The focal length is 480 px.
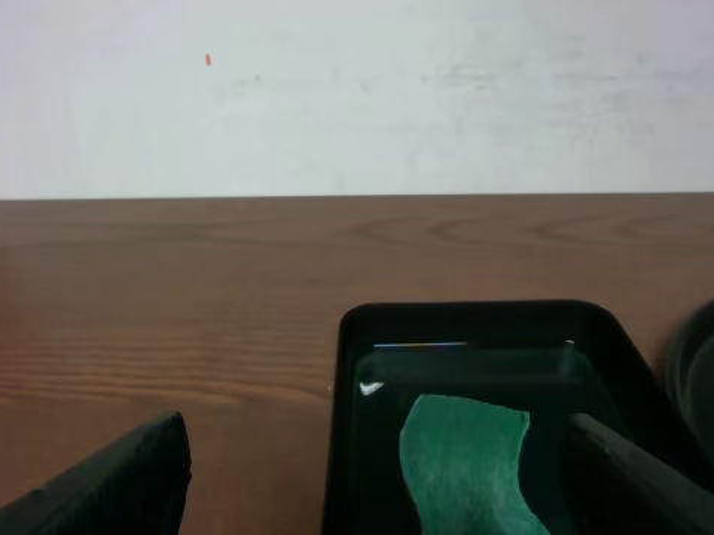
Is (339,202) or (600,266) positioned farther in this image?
(339,202)

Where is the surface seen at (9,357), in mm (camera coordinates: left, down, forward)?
(261, 68, 371)

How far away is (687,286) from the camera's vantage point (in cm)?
41.2

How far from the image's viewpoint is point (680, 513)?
0.059m

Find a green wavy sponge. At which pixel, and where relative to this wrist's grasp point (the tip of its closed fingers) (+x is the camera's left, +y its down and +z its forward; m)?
(469, 455), offset (-0.055, 0.062, 0.148)

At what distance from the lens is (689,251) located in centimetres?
46.0

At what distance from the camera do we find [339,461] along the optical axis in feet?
0.866

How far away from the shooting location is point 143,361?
361 millimetres

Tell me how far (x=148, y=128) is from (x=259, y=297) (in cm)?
28.8

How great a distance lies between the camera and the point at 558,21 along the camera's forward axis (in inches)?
19.44

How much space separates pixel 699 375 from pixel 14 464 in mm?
438

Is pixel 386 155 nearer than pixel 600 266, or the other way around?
pixel 600 266

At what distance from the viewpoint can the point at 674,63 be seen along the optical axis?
1.665 ft

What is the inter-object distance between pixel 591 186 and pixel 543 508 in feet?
1.475

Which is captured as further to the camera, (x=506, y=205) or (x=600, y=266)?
(x=506, y=205)

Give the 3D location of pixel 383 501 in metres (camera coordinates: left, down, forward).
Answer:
(-0.014, 0.124, 0.254)

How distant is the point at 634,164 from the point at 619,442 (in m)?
0.588

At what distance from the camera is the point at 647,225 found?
0.512 meters
